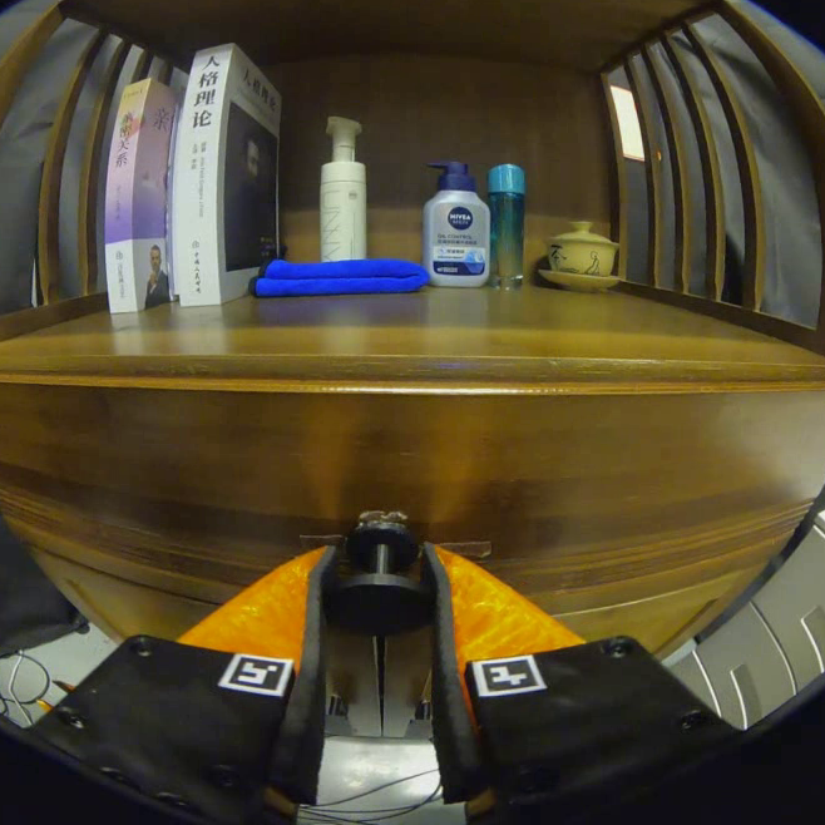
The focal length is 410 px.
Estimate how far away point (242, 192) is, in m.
0.289
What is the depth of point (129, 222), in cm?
23.9
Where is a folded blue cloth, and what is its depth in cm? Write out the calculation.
Pixel: (340, 277)
Edges: (257, 279), (429, 274)
Size in the image = √((429 - 257)² + (279 - 274)²) = 172 px
Actual size ≈ 13.4 cm
Depth = focal length · actual size / size in the image = 410 · 13.4 / 172 = 31.9 cm
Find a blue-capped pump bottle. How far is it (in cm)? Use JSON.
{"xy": [455, 230], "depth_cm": 33.6}
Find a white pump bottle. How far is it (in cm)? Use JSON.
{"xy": [342, 192], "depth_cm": 32.7}
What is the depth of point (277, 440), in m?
0.132
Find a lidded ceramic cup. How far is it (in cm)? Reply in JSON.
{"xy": [583, 255], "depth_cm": 35.2}
